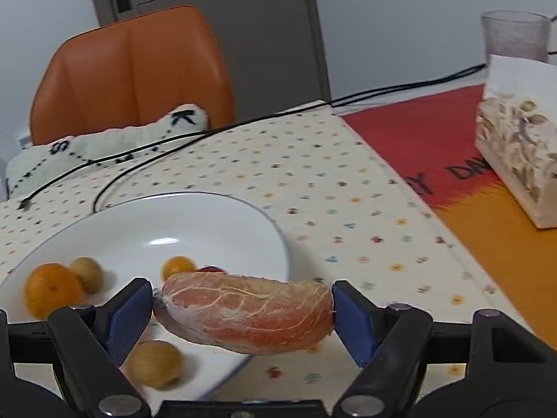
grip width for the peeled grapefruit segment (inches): 1
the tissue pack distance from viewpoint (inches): 9
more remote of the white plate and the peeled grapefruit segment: white plate
